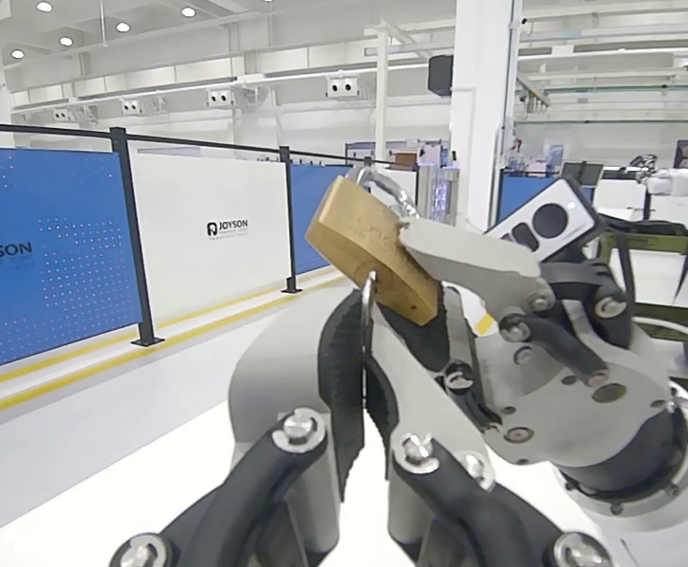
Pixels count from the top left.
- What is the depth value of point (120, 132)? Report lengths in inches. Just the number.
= 95.6
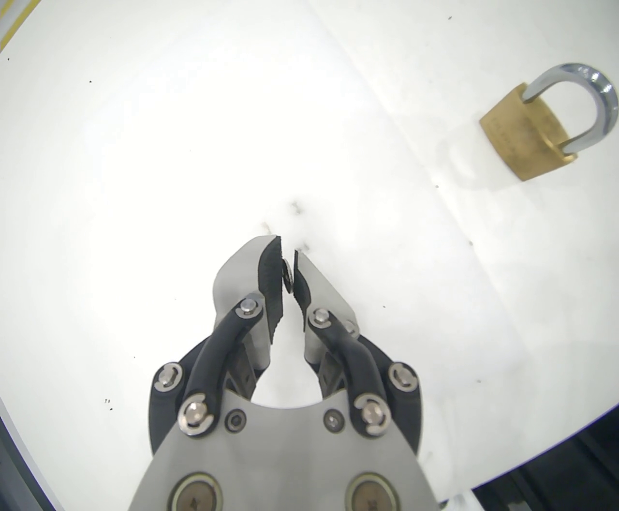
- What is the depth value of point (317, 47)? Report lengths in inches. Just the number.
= 5.7
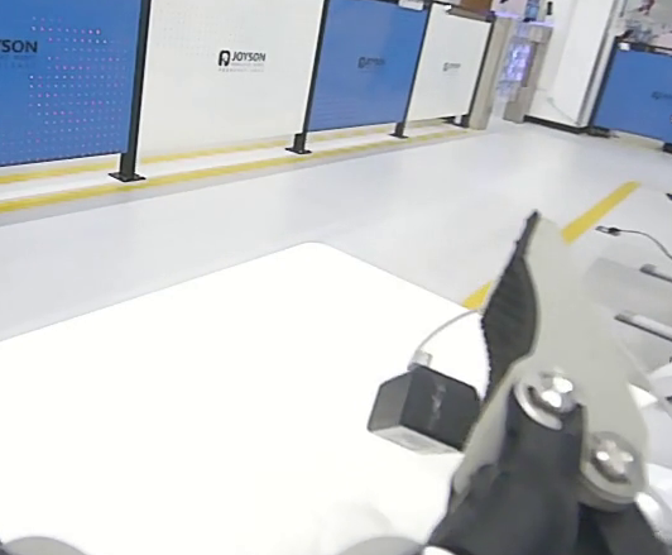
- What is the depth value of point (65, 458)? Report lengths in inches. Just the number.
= 18.0
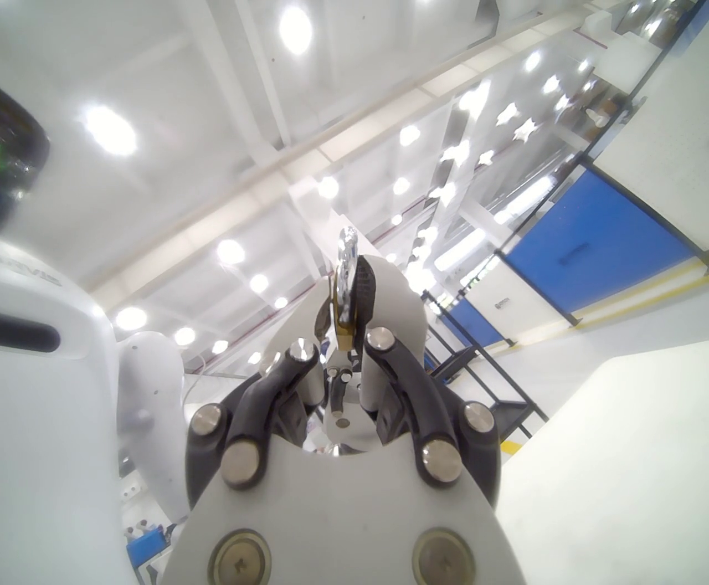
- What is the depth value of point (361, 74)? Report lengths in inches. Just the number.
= 131.1
